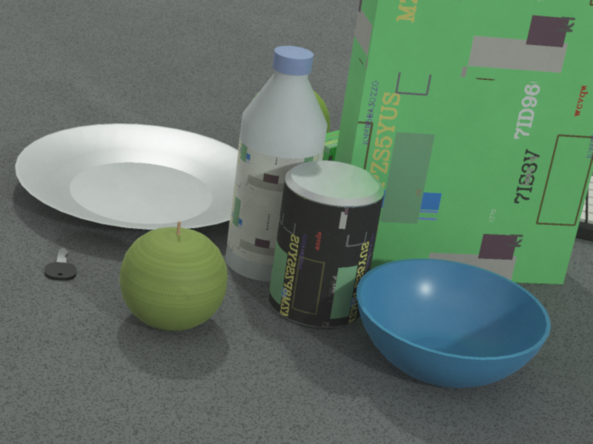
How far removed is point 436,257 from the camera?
0.99 m

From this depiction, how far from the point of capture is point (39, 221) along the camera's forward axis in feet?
3.29

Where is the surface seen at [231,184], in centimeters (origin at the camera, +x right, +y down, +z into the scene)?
(-5.9, -3.4, 109.1)

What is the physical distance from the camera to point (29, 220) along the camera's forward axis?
3.284ft

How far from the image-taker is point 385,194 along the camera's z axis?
956mm

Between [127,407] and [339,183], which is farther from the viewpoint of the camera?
[339,183]

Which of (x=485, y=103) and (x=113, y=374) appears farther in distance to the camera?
(x=485, y=103)

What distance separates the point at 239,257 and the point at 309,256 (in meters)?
0.10

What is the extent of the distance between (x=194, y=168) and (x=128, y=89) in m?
0.22

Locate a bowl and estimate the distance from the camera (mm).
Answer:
(451, 321), 921 mm

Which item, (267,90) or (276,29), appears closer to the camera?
(267,90)

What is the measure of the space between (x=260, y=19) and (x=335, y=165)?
72.6cm

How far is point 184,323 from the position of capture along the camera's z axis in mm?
852

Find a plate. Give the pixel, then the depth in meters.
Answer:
[132,175], 1.097 meters

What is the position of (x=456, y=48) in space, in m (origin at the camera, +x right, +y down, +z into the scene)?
(0.121, -0.131, 0.908)

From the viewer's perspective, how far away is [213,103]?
51.12 inches

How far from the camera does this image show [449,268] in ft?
3.04

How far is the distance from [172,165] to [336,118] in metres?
0.25

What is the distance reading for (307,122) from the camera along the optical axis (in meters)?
0.91
